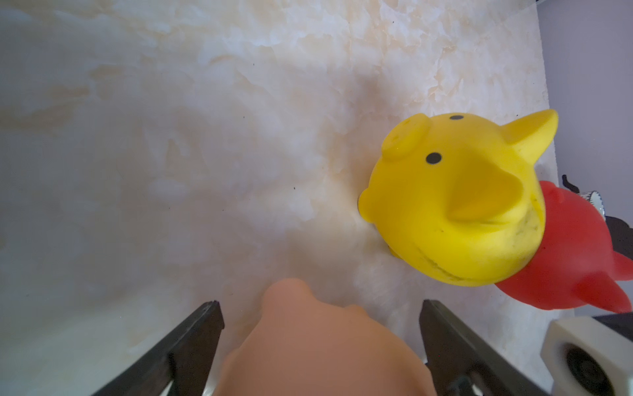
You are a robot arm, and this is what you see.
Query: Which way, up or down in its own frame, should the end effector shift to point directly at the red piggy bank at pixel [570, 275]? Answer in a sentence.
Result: For pointing at the red piggy bank at pixel [570, 275], the required vertical shift in gripper coordinates is down.
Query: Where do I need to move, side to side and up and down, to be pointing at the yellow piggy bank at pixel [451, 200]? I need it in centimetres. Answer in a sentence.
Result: Before approaching the yellow piggy bank at pixel [451, 200], the arm must first move 6.8 cm right and 3.3 cm up.
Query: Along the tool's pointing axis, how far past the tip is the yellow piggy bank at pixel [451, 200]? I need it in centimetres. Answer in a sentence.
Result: The forward distance from the fingertips along the tool axis to the yellow piggy bank at pixel [451, 200] is 3.7 cm.
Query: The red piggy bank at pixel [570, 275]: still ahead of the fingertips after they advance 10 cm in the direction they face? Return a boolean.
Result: false
